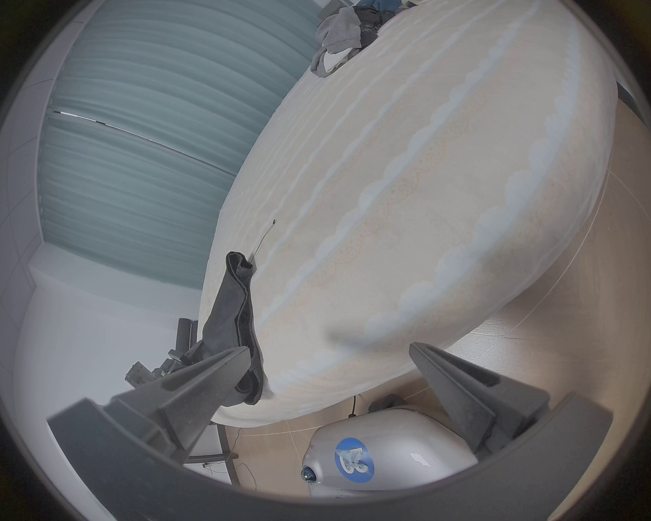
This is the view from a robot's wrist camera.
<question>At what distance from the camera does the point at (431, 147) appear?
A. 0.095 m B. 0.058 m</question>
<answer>A</answer>
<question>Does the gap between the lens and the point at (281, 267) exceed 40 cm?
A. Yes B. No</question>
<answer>B</answer>
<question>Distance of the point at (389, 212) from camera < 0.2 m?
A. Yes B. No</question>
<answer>A</answer>
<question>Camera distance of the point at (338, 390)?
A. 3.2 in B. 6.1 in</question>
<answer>B</answer>
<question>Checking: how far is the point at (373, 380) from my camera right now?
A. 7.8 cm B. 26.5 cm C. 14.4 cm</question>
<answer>C</answer>
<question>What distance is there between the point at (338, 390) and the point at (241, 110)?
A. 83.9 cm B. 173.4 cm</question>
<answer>B</answer>
